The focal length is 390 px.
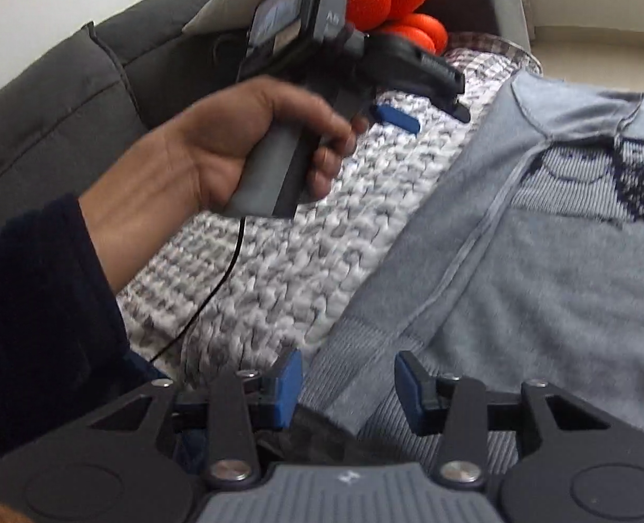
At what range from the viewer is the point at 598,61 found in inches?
52.55

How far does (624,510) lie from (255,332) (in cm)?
30.3

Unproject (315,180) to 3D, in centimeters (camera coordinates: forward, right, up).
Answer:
(25.5, -0.4, 5.3)

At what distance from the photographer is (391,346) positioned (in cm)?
25.1

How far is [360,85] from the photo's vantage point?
0.881 ft

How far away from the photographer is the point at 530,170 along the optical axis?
1.056 feet

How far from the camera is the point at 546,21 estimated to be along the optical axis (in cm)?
165.1

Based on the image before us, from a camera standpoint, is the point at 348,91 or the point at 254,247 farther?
the point at 254,247

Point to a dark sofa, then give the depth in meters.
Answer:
[53, 114], 0.633 meters

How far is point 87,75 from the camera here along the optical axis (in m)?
0.668

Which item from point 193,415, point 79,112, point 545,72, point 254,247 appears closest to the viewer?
point 193,415

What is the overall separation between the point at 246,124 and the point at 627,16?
2297mm

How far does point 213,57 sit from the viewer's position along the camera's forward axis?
2.598 ft

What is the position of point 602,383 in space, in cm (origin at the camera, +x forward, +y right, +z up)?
(17.0, 15.5, -6.8)

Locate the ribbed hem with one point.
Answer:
[389,424]

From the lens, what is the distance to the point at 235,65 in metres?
0.810

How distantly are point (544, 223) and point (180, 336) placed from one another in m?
0.350

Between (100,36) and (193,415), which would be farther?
(100,36)
